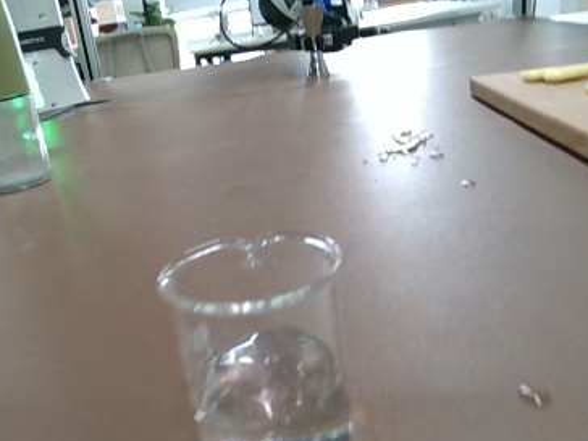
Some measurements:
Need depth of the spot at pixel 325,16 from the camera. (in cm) 115.3 cm
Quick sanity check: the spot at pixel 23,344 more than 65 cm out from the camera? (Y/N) N
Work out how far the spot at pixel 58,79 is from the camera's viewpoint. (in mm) 1102 mm
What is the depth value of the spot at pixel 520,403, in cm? 19.2 cm
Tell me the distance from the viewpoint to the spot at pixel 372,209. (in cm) 38.1 cm
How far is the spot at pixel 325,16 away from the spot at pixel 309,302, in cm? 102.2 cm
